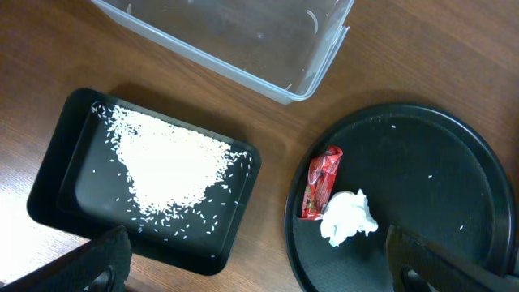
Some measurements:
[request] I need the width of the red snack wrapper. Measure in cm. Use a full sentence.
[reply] The physical width of the red snack wrapper comes out to 4 cm.
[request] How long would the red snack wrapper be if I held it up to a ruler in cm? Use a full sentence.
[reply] Physically, the red snack wrapper is about 11 cm in length.
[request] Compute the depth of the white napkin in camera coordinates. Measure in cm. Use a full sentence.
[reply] Along the camera's viewing axis, the white napkin is 37 cm out.
